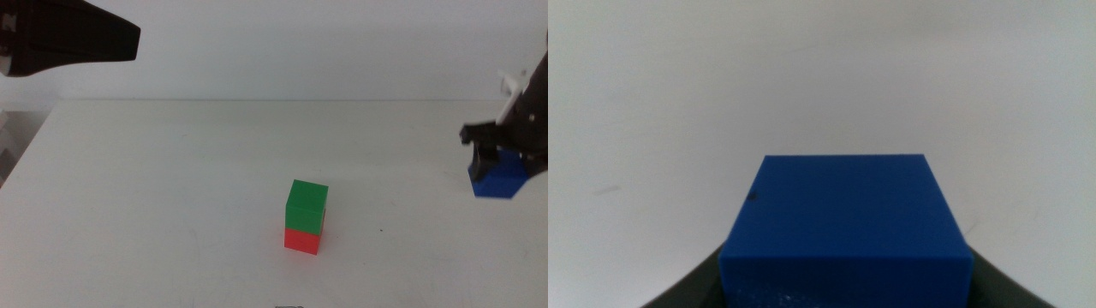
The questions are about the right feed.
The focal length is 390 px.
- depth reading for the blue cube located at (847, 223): 105 millimeters
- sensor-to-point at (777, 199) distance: 121 millimeters
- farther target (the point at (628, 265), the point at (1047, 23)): The point at (628, 265)
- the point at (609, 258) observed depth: 237 millimeters
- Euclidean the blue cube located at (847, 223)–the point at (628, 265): 188 millimeters
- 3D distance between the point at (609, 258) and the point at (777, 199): 170 millimeters
